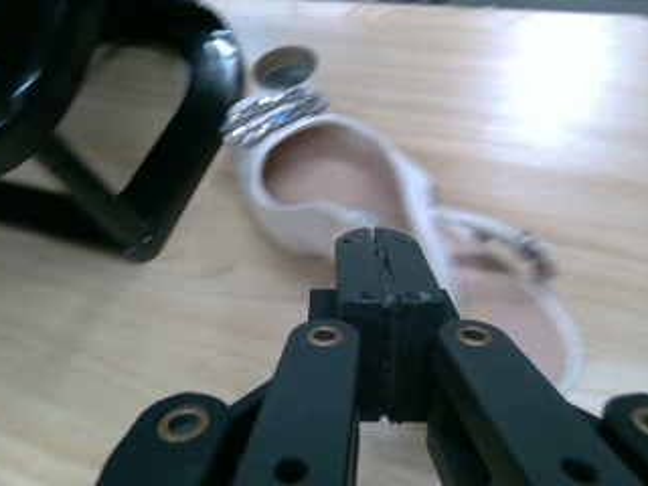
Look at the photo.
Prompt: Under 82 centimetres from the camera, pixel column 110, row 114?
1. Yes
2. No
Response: 1

